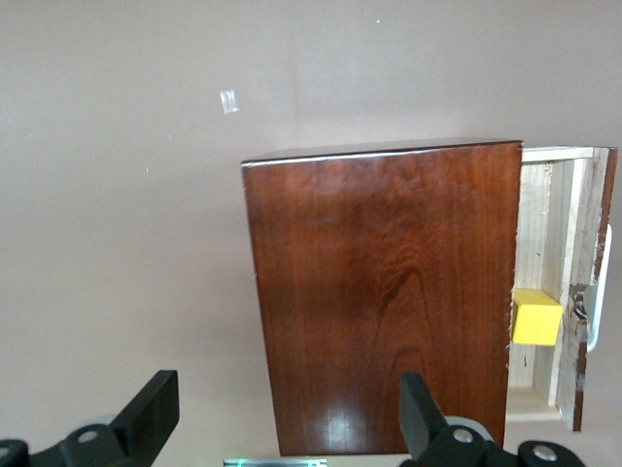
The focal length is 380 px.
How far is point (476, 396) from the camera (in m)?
0.402
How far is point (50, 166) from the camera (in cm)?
57.8
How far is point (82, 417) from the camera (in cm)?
70.1
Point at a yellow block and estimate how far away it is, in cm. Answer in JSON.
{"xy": [538, 311], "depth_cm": 41.5}
